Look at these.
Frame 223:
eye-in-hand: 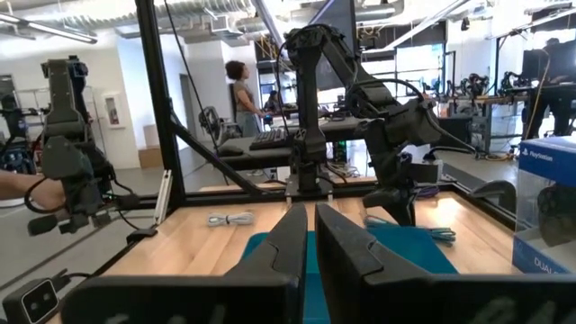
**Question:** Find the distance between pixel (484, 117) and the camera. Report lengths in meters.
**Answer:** 4.29

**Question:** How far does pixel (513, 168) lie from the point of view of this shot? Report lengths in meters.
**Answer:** 3.54

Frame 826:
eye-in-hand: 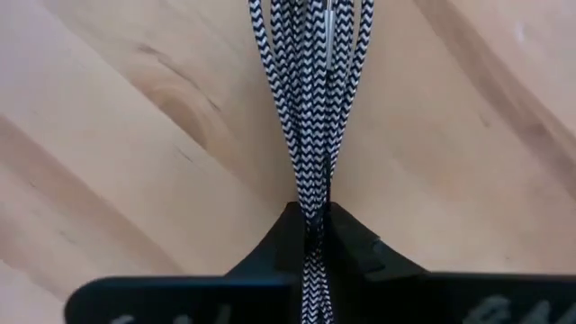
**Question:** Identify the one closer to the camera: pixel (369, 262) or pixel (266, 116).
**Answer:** pixel (369, 262)

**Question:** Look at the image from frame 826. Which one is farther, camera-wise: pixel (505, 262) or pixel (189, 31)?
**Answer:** pixel (505, 262)

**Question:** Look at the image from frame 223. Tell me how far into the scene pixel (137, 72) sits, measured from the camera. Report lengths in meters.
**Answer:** 4.91

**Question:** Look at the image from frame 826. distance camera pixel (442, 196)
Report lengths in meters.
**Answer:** 0.12

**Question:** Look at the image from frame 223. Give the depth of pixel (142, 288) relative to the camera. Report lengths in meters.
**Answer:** 0.04

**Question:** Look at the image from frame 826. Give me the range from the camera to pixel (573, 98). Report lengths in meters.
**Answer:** 0.12

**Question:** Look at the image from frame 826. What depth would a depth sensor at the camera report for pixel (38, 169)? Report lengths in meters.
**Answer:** 0.12

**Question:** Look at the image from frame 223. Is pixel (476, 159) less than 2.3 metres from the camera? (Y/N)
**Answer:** N

